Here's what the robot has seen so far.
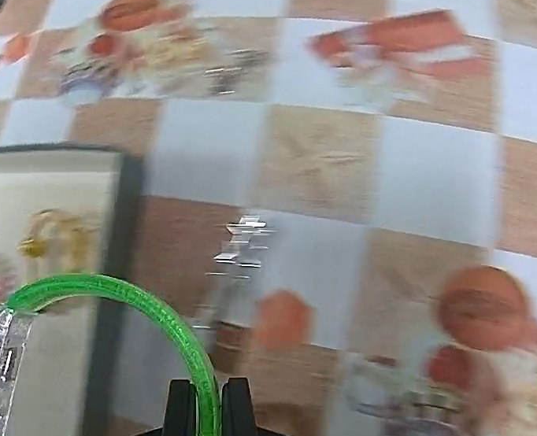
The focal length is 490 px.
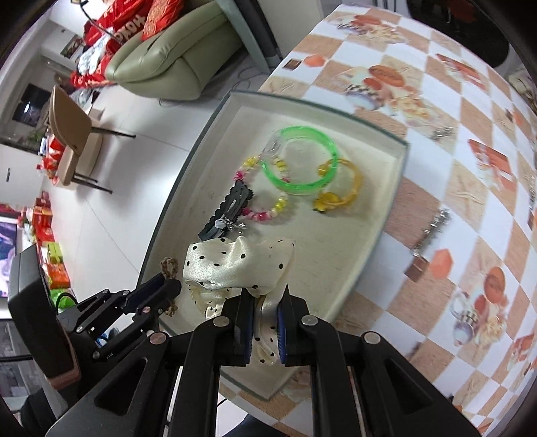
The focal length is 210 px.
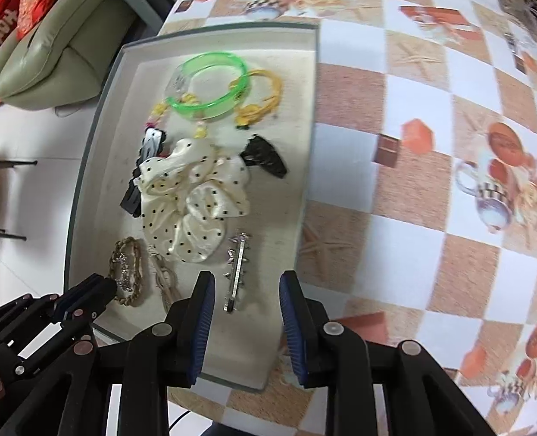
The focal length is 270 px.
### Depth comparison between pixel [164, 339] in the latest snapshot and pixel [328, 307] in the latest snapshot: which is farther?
pixel [328, 307] in the latest snapshot

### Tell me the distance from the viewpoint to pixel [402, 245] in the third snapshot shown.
184mm

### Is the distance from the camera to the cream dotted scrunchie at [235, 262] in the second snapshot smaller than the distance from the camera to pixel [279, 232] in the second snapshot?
yes

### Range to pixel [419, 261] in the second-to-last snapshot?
162mm

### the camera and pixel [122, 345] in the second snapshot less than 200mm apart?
yes

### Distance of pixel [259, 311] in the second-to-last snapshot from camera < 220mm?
yes

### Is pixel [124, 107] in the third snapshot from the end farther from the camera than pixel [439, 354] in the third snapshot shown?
yes

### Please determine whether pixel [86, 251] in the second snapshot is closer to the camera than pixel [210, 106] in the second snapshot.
no

